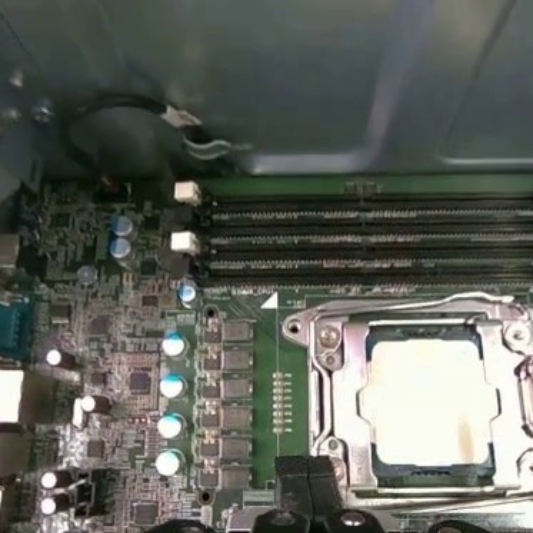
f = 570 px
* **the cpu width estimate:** 1.9 in
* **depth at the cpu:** 7.8 in
